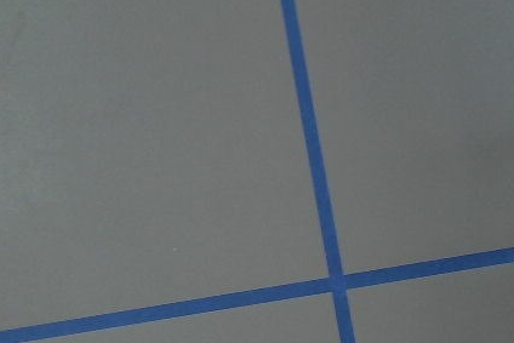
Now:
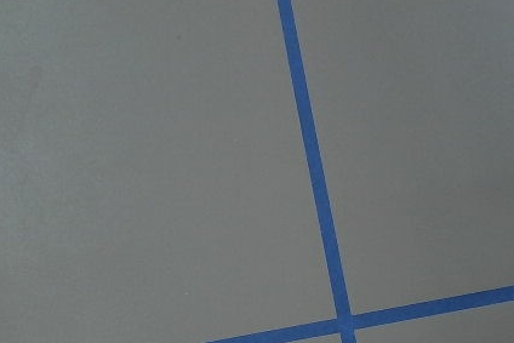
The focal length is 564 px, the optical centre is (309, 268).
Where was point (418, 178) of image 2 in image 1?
[415, 137]
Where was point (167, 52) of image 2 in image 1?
[159, 1]
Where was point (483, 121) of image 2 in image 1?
[481, 81]
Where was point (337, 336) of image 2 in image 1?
[329, 295]
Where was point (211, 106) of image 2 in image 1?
[204, 57]
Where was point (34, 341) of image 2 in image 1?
[16, 295]
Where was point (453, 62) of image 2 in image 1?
[453, 20]
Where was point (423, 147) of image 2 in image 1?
[420, 106]
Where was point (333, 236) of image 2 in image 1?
[327, 195]
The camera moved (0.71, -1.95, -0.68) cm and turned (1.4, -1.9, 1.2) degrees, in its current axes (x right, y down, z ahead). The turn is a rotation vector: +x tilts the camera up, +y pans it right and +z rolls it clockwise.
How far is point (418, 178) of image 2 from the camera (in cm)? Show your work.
Same point in image 1: (415, 137)
Lens distortion: small
Corrected for the turn = (415, 137) rotated by (-1.4, 1.9, -1.2) degrees = (431, 148)
Parallax in y = 148 - 178 = -30 px
Pixels from centre = 148 - 268 = -120 px
Depth = (focal length · move down - pixels from centre · move ahead) / parallax = (564 · (-1.95) - (-120) · (-0.68)) / (-30) = (-1099.8 - 81.6) / (-30) = -1181.4 / (-30) = 39.4 cm
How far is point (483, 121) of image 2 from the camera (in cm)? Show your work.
Same point in image 1: (481, 81)
Lens distortion: small
Corrected for the turn = (481, 81) rotated by (-1.4, 1.9, -1.2) degrees = (496, 91)
Parallax in y = 91 - 121 = -30 px
Pixels from centre = 91 - 268 = -177 px
Depth = (focal length · move down - pixels from centre · move ahead) / parallax = (564 · (-1.95) - (-177) · (-0.68)) / (-30) = (-1099.8 - 120.36) / (-30) = -1220.16 / (-30) = 40.7 cm
